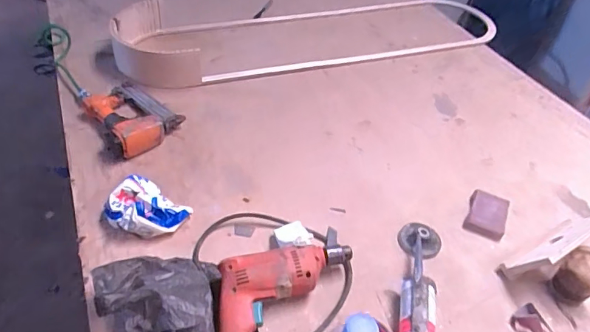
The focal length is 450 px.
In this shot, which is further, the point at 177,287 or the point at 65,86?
the point at 65,86

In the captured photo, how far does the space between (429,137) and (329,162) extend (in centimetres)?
25.5

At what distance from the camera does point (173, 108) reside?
99.0 cm

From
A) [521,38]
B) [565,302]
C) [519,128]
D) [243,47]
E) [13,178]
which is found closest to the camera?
[565,302]

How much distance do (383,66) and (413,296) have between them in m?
0.727

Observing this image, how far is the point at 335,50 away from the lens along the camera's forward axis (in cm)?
139.9

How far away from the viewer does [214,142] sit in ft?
3.116

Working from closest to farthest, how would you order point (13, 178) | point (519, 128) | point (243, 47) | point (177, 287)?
1. point (177, 287)
2. point (519, 128)
3. point (243, 47)
4. point (13, 178)

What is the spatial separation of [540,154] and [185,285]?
0.819 m

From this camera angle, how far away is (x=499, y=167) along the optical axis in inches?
38.52

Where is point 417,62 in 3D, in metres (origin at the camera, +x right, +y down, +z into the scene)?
(0.336, -0.284, 1.250)

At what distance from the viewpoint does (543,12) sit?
1.452 meters

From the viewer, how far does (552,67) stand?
1489mm

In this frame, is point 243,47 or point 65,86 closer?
point 65,86

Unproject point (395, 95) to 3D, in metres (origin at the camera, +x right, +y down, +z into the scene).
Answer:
(0.252, -0.177, 1.142)

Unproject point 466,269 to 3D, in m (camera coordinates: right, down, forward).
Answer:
(0.290, 0.175, 0.774)

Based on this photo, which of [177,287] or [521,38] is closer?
[177,287]

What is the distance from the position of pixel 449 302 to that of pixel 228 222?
1.268 feet

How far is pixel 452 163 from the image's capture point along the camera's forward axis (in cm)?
98.1

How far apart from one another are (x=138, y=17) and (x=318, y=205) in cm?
74.0

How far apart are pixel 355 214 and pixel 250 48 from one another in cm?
70.2

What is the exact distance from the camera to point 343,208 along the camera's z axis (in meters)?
0.855

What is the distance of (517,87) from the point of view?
118.5 cm
